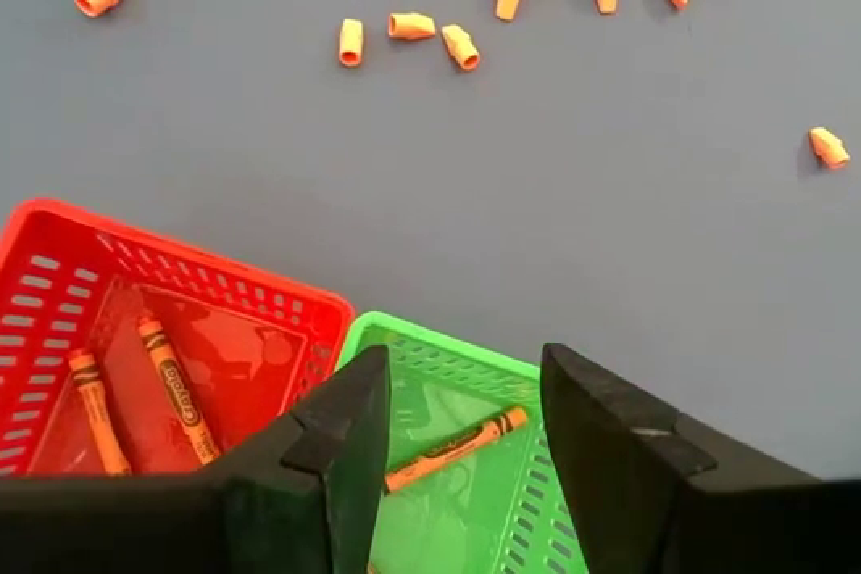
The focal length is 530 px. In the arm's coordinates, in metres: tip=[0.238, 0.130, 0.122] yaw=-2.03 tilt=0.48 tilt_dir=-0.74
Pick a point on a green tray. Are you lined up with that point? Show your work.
Green tray: pixel (440, 397)
Where the gripper would land: (417, 353)
Offset right in the image ≈ 0.016 m
Offset up in the image ≈ -0.021 m
Image right, in the arm's axes = (cos(yaw), sin(yaw)) = (cos(-2.03), sin(-2.03)) = (-0.443, -0.896)
Image up, in the arm's axes = (-sin(yaw), cos(yaw)) = (0.896, -0.443)
Move = offset right × image right + offset up × image up = 0.016 × (-0.443, -0.896) + (-0.021) × (0.896, -0.443) = (-0.026, -0.005) m
Goal = tip + move = (0.238, 0.130) + (-0.026, -0.005) = (0.212, 0.125) m
Length of the move = √((-0.026)² + (-0.005)²) = 0.026 m
Lined up (within 0.02 m)? 0.026 ≥ 0.02, so no
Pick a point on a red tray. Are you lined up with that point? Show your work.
Red tray: pixel (237, 352)
Where the gripper would land: (417, 353)
Offset right in the image ≈ -0.072 m
Offset up in the image ≈ -0.001 m
Image right, in the arm's axes = (cos(yaw), sin(yaw)) = (cos(-2.03), sin(-2.03)) = (-0.443, -0.896)
Image up, in the arm's axes = (-sin(yaw), cos(yaw)) = (0.896, -0.443)
Move = offset right × image right + offset up × image up = -0.072 × (-0.443, -0.896) + (-0.001) × (0.896, -0.443) = (0.031, 0.065) m
Goal = tip + move = (0.238, 0.130) + (0.031, 0.065) = (0.269, 0.195) m
Length of the move = √(0.031² + 0.065²) = 0.072 m
Lined up (within 0.02 m)? 0.072 ≥ 0.02, so no
